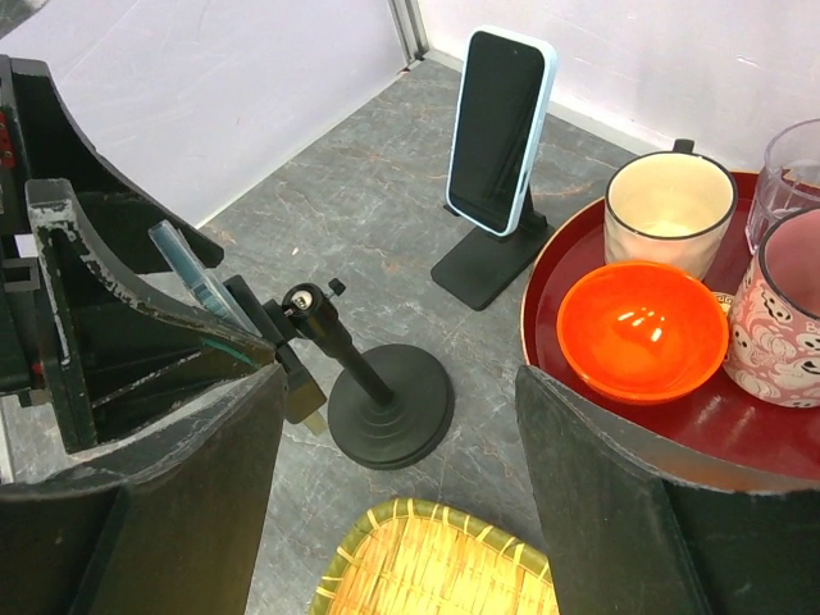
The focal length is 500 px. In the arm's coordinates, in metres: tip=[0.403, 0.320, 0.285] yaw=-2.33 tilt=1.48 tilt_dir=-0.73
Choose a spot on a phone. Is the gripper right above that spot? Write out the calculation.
Phone: at (508, 77)
Spot straight below the gripper: (491, 533)
Error right in the image ≈ 0.057 m
Error up in the image ≈ 0.269 m
Image right, in the arm's axes = (cos(yaw), sin(yaw)) = (cos(-2.33), sin(-2.33)) = (-0.688, -0.725)
Image up, in the arm's axes = (-sin(yaw), cos(yaw)) = (0.725, -0.688)
Move = error right * image right + error up * image up = 0.057 * (-0.688, -0.725) + 0.269 * (0.725, -0.688) = (0.156, -0.226) m
New position = tip + move = (0.403, 0.320) + (0.156, -0.226) = (0.559, 0.094) m
Distance to move = sqrt(0.156^2 + (-0.226)^2) = 0.275 m
Lined up (within 0.02 m)? 0.275 >= 0.02, so no
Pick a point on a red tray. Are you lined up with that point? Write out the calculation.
Red tray: at (719, 422)
Spot straight below the gripper: (491, 533)
Error right in the image ≈ 0.167 m
Error up in the image ≈ 0.068 m
Image right, in the arm's axes = (cos(yaw), sin(yaw)) = (cos(-2.33), sin(-2.33)) = (-0.688, -0.725)
Image up, in the arm's axes = (-sin(yaw), cos(yaw)) = (0.725, -0.688)
Move = error right * image right + error up * image up = 0.167 * (-0.688, -0.725) + 0.068 * (0.725, -0.688) = (-0.066, -0.168) m
New position = tip + move = (0.403, 0.320) + (-0.066, -0.168) = (0.337, 0.152) m
Distance to move = sqrt((-0.066)^2 + (-0.168)^2) = 0.180 m
Lined up (within 0.02 m)? 0.180 >= 0.02, so no
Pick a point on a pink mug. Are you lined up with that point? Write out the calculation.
Pink mug: at (773, 359)
Spot straight below the gripper: (491, 533)
Error right in the image ≈ 0.190 m
Error up in the image ≈ 0.082 m
Image right, in the arm's axes = (cos(yaw), sin(yaw)) = (cos(-2.33), sin(-2.33)) = (-0.688, -0.725)
Image up, in the arm's axes = (-sin(yaw), cos(yaw)) = (0.725, -0.688)
Move = error right * image right + error up * image up = 0.190 * (-0.688, -0.725) + 0.082 * (0.725, -0.688) = (-0.071, -0.194) m
New position = tip + move = (0.403, 0.320) + (-0.071, -0.194) = (0.332, 0.126) m
Distance to move = sqrt((-0.071)^2 + (-0.194)^2) = 0.207 m
Lined up (within 0.02 m)? 0.207 >= 0.02, so no
